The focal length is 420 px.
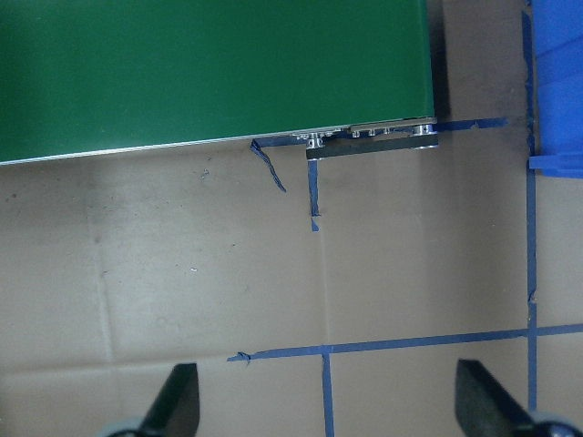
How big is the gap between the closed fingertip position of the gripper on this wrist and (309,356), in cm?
34.0

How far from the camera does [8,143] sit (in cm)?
38.7

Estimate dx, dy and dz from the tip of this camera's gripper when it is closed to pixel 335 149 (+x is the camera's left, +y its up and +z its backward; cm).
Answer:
(-2.9, 12.3, -24.4)

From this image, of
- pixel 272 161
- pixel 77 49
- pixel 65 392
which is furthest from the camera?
pixel 65 392

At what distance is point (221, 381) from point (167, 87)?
1.065ft

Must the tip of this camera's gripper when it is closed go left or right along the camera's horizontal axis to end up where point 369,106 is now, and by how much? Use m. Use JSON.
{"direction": "right", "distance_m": 0.057}

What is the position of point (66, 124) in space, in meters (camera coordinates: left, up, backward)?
(0.207, 0.086, -0.386)

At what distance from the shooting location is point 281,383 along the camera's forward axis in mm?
489

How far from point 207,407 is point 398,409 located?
22.2 cm

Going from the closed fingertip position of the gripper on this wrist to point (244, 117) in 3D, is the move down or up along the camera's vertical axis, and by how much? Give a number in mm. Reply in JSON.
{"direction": "up", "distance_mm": 149}

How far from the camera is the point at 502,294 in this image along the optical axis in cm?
47.7

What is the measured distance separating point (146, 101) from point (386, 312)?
0.333m

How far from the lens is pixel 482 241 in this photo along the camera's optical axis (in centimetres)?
47.0

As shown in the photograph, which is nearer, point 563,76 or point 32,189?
point 563,76

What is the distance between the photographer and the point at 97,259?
0.471 m

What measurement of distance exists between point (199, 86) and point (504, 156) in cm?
32.6

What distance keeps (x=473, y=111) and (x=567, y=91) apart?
8.6cm

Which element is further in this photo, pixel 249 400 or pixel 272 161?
pixel 249 400

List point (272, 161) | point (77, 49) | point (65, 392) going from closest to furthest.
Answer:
point (77, 49) → point (272, 161) → point (65, 392)

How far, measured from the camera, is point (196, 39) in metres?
0.379

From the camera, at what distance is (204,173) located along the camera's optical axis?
0.460m

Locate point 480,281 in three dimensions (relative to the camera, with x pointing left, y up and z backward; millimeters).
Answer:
(-210, -71, -475)

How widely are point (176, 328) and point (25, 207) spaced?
21.3 cm

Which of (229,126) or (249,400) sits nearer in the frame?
(229,126)

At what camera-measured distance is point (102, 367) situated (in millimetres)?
486

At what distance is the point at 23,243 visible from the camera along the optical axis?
0.469 metres

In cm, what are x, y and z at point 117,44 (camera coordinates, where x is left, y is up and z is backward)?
(15.8, 15.6, -37.9)
